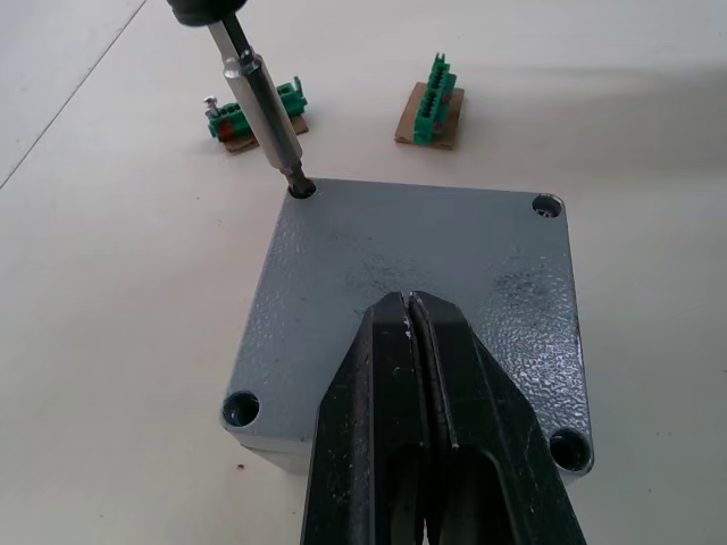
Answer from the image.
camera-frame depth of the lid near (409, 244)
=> About 11.1cm
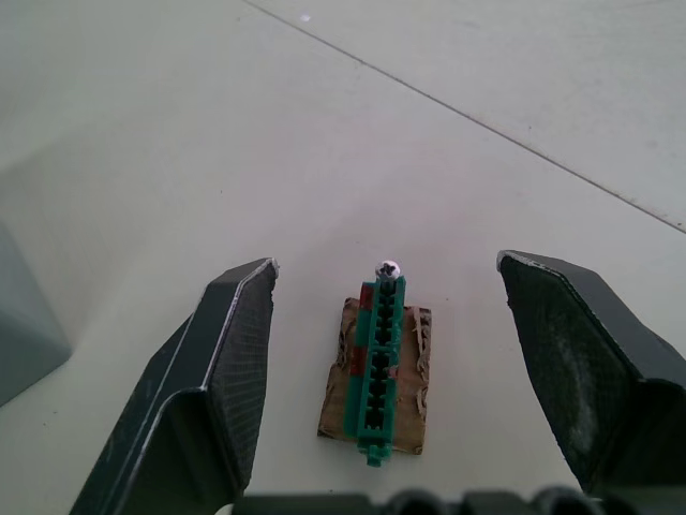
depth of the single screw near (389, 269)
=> About 12.1cm
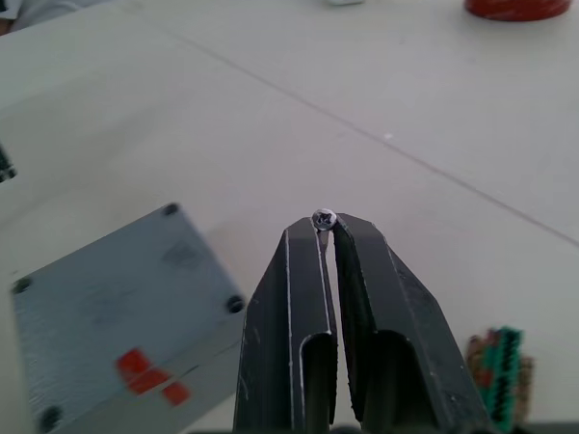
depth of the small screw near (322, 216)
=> About 9.6cm
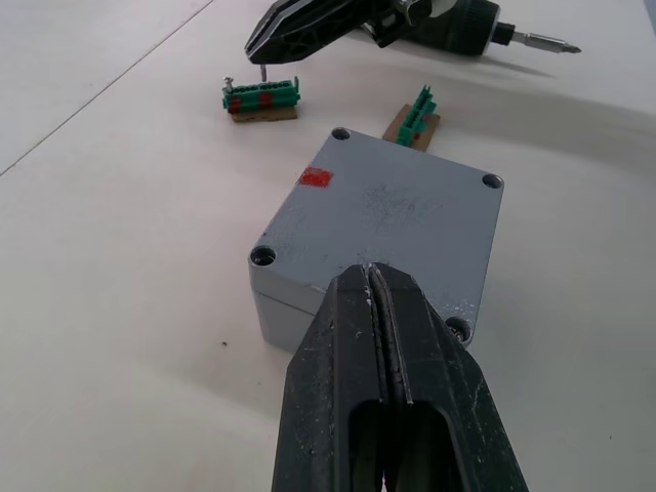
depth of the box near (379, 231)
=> About 12.5cm
